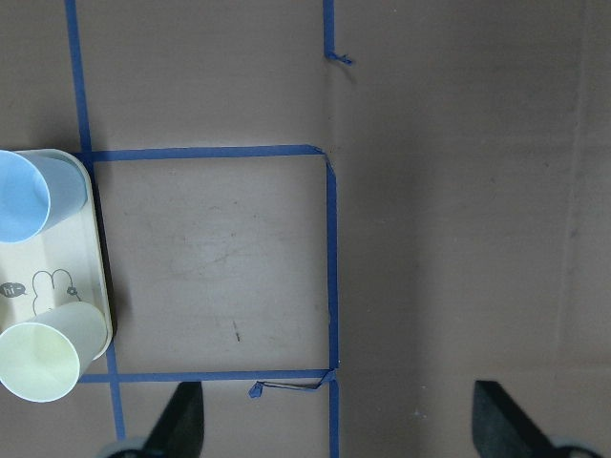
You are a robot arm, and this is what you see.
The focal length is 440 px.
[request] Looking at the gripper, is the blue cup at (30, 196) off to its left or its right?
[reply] left
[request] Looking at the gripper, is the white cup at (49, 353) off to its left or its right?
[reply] left
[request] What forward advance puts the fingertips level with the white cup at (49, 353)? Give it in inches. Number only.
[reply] 10.9
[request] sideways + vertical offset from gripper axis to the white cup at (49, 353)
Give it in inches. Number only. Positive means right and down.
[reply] [-10.9, 3.9]
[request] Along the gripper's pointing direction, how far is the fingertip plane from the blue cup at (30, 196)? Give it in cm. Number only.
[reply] 28.1
